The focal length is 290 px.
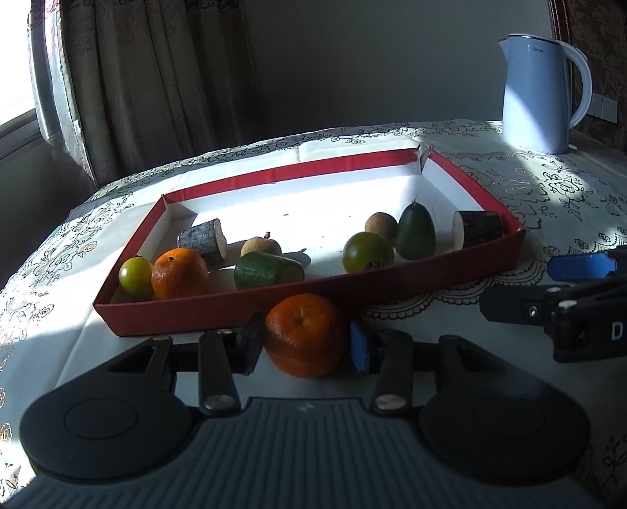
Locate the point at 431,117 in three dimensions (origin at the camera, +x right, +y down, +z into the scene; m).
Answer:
(0.549, -0.572, 1.105)

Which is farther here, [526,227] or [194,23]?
[194,23]

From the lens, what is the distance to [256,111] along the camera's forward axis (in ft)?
3.939

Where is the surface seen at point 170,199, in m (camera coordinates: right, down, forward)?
(-0.158, -0.057, 0.313)

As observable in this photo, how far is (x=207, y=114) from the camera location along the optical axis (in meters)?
0.876

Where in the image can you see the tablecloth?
(568,196)

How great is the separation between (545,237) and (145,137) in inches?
34.23

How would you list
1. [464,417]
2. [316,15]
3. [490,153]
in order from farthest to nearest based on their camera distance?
[316,15], [490,153], [464,417]

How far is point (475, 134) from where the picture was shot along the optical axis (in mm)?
484

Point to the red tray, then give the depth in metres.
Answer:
[392, 282], 0.165 metres

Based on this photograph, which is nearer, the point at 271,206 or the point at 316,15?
the point at 271,206

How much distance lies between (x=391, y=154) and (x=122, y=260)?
11.83 inches

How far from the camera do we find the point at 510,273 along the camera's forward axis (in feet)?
0.588

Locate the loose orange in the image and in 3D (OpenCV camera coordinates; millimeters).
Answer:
(304,333), at (-1, 40, 135)

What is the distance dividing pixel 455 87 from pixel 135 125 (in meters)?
1.221

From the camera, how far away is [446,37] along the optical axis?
2.930ft

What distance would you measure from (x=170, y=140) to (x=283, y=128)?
1.979 ft

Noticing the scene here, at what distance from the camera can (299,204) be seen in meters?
0.301

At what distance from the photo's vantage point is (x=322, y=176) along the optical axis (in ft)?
1.053

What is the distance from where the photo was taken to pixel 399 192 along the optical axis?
11.74 inches
